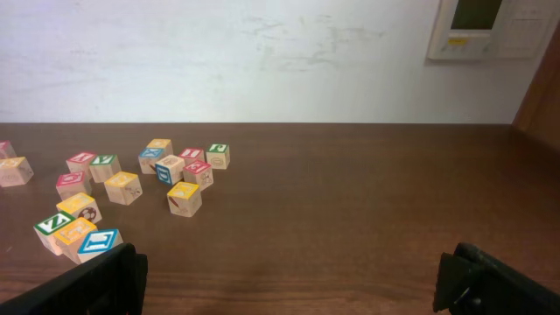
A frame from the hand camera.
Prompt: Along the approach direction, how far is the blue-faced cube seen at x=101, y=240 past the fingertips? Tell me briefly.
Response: 0.150 m more.

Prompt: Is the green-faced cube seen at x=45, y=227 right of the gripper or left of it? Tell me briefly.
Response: Hmm, left.

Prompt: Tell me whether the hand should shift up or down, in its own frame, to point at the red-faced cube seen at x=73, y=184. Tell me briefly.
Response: It's down in the gripper's frame.

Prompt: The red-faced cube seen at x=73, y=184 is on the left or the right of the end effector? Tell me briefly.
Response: Easy: left.

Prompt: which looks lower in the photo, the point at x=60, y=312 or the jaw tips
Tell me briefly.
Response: In the photo, the point at x=60, y=312 appears lower than the jaw tips.

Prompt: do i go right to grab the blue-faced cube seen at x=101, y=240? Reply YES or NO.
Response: NO

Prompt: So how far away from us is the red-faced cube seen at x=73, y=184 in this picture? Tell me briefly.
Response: The depth is 0.366 m.

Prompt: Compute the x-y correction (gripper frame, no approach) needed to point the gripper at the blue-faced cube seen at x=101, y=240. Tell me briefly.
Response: Go 0.178 m to the left and 0.123 m down.

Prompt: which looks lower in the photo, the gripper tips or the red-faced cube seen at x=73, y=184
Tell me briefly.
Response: In the photo, the gripper tips appear lower than the red-faced cube seen at x=73, y=184.

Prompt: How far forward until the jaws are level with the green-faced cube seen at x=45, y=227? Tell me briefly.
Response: Estimated 0.165 m.

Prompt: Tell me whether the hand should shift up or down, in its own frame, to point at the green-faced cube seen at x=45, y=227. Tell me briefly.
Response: The gripper should go down.

